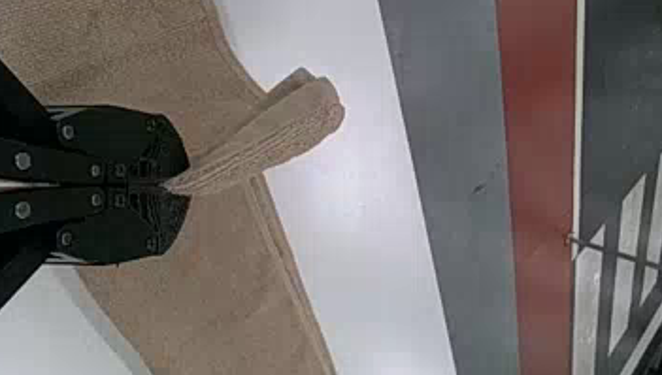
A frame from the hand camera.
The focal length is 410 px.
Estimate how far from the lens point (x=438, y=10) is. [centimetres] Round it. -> 167 centimetres
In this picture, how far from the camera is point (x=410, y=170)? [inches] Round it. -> 21 inches
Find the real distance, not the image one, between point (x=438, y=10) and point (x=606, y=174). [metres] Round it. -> 2.39 metres
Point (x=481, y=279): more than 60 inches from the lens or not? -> yep
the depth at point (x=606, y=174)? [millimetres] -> 3207 millimetres
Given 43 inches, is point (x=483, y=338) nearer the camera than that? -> nope
